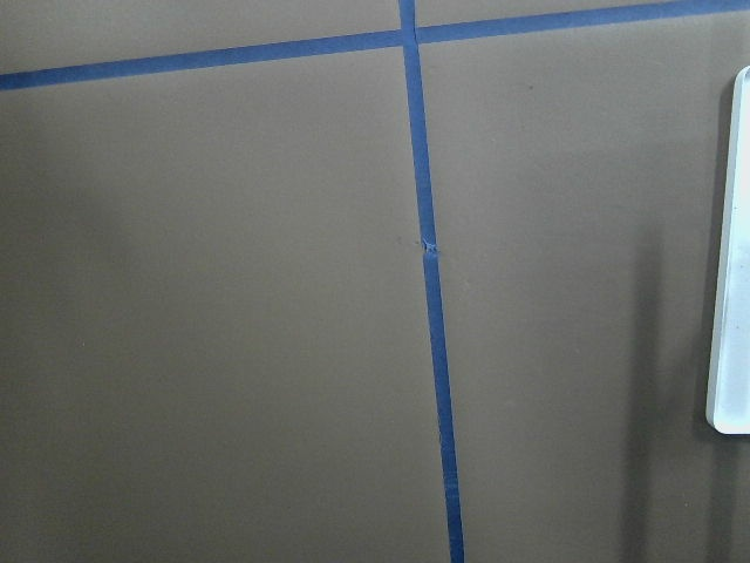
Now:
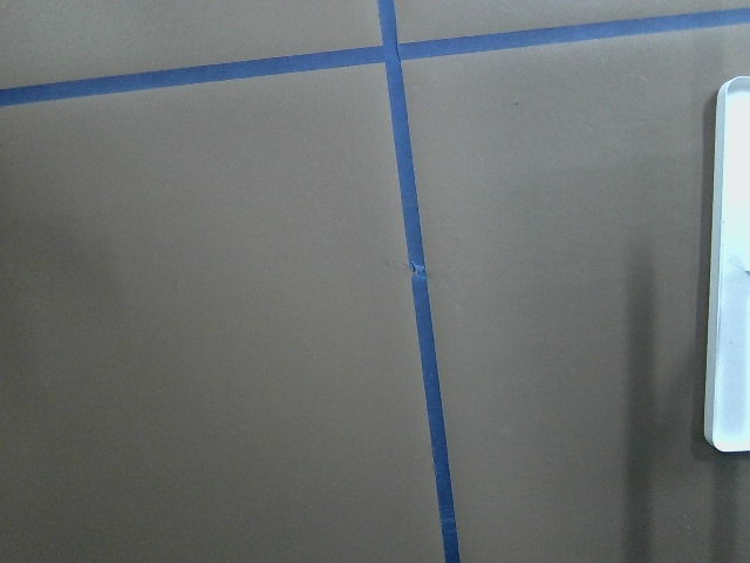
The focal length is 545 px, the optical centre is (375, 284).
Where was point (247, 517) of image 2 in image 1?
[264, 474]
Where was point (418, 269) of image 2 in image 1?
[430, 247]
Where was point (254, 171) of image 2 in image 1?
[276, 150]
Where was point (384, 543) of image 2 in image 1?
[391, 504]
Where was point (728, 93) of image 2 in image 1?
[745, 79]
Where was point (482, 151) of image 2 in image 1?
[495, 134]
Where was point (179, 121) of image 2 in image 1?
[207, 101]
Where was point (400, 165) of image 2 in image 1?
[414, 147]
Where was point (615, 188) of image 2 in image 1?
[627, 172]
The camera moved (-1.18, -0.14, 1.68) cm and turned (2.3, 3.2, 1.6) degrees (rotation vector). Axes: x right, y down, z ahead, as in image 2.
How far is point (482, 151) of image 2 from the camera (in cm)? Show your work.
Same point in image 1: (495, 134)
Lens distortion: small
Corrected for the turn = (495, 134) rotated by (-2.3, -3.2, -1.6) degrees = (459, 156)
Shift in x = 459 - 482 = -23 px
Pixels from centre = 459 - 375 = 84 px
Depth = (focal length * move right - pixels from centre * move ahead) / shift = (545 * (-1.18) - 84 * 1.68) / (-23) = (-643.1 - 141.12) / (-23) = -784.22 / (-23) = 34.1 cm
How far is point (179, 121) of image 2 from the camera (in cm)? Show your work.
Same point in image 1: (207, 101)
Lens distortion: small
Corrected for the turn = (207, 101) rotated by (-2.3, -3.2, -1.6) degrees = (171, 127)
Shift in x = 171 - 179 = -8 px, too small to triangulate
Depth by eye ~ 32.8 cm
